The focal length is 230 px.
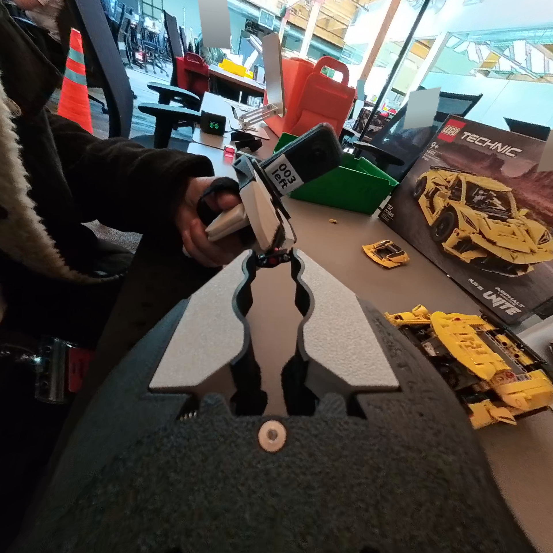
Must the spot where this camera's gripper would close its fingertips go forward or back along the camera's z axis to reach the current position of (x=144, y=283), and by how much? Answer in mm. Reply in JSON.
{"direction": "forward", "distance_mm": 82}

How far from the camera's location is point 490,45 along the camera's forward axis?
3810mm

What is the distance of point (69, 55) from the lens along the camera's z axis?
1.56 meters

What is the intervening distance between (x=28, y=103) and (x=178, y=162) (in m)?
0.12

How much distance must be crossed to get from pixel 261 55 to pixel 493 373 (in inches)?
169.05

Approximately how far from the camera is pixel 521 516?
19.6 centimetres

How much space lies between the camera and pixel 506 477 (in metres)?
0.22

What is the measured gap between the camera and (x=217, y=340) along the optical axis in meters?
0.08

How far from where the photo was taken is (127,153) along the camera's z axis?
259 mm

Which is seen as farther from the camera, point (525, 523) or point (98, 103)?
point (98, 103)

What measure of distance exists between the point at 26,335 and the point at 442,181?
0.73m

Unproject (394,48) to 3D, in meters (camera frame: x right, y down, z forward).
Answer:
(2.326, -4.507, 4.587)

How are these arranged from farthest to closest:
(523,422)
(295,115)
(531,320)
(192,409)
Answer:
(295,115) → (531,320) → (523,422) → (192,409)

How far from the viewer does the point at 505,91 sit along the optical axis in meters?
3.45

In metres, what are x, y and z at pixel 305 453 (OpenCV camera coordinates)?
(0.006, 0.036, 0.047)

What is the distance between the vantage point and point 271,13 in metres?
4.60

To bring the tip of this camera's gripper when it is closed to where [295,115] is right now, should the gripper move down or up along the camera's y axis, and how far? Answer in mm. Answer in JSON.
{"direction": "up", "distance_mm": 658}

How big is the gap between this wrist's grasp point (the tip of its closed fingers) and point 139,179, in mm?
198

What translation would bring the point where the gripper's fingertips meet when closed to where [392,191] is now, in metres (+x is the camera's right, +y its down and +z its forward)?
(0.334, -0.230, 0.517)

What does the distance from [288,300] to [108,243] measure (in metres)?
0.30

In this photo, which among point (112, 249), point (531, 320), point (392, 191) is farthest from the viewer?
point (392, 191)

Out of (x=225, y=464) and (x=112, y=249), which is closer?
(x=225, y=464)

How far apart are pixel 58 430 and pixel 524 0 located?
6064 mm

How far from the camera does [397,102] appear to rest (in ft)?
15.95

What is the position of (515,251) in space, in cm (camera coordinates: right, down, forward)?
(43.2, -4.5, 41.9)

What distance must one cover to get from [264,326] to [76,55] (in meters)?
2.44
